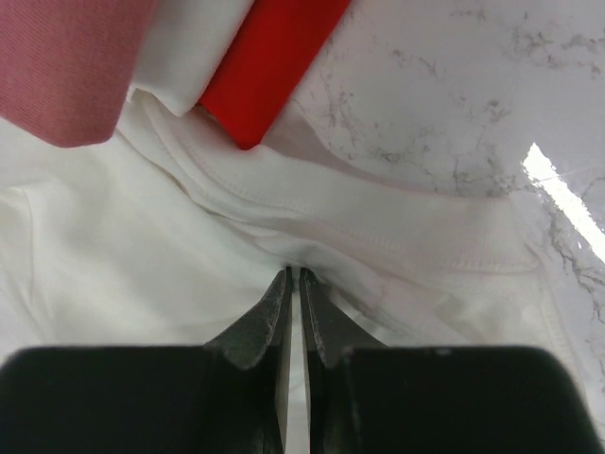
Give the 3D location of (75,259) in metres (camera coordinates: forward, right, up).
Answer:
(0.186, -0.114, -0.016)

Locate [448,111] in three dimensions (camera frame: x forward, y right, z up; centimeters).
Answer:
(11.6, 4.7, 3.7)

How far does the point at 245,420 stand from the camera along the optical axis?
4.7 centimetres

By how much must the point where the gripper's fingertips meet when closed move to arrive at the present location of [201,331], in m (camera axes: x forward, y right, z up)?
(0.029, -0.046, -0.029)

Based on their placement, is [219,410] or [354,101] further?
[354,101]

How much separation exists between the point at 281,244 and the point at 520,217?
83 millimetres

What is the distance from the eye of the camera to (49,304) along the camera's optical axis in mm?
200

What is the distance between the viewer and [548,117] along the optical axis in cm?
10.6

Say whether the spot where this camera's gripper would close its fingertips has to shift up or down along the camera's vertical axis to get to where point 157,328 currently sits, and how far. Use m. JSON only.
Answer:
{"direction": "down", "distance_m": 0.030}

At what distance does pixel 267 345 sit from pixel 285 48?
88 mm

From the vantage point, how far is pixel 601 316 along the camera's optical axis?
115mm

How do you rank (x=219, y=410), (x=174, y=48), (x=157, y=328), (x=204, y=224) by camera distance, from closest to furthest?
1. (x=219, y=410)
2. (x=174, y=48)
3. (x=204, y=224)
4. (x=157, y=328)

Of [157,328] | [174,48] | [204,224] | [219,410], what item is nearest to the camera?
[219,410]

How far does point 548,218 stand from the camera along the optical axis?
113 mm

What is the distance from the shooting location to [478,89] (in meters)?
0.111

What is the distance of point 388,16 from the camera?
115 millimetres

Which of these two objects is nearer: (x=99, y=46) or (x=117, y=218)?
(x=99, y=46)

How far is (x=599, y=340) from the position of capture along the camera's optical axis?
117 mm

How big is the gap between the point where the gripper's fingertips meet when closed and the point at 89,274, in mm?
112

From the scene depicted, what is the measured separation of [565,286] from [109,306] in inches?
7.83

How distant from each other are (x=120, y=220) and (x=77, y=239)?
0.030 meters

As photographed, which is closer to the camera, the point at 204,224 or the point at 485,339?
the point at 485,339

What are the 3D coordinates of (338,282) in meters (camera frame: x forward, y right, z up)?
(0.144, 0.015, -0.021)

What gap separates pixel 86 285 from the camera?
189 millimetres

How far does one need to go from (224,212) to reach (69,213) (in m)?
0.089

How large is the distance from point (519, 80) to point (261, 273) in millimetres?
113

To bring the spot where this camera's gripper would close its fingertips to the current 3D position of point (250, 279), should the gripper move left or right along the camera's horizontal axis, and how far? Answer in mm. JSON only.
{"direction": "left", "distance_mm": 20}
